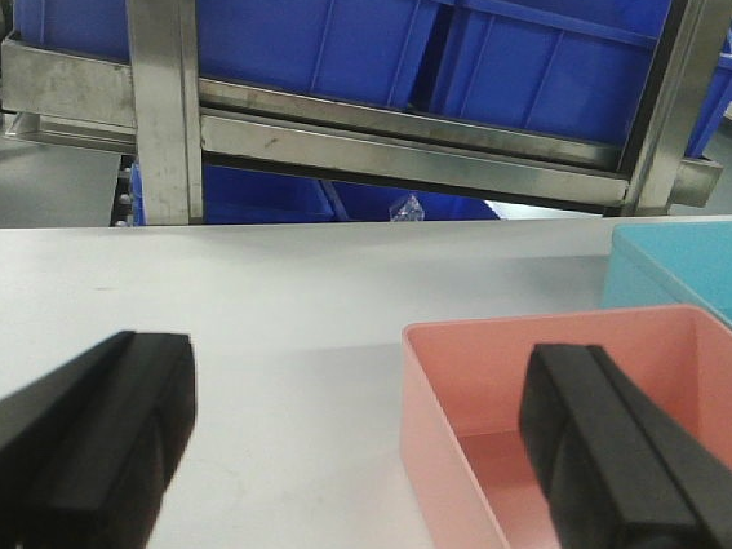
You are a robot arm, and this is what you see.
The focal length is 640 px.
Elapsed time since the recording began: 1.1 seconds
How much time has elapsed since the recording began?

The elapsed time since the recording began is 1.1 seconds.

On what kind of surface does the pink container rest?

The pink container rests on a smooth white surface.

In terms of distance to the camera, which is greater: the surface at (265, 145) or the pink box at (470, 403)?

the surface at (265, 145)

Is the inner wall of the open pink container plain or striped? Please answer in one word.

Plain

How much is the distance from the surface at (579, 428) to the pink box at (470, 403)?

38.2 cm

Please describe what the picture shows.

The picture shows two dark gripper fingers above a white surface with an open pink container and part of a teal container, while blue bins sit on a metal rack in the background.

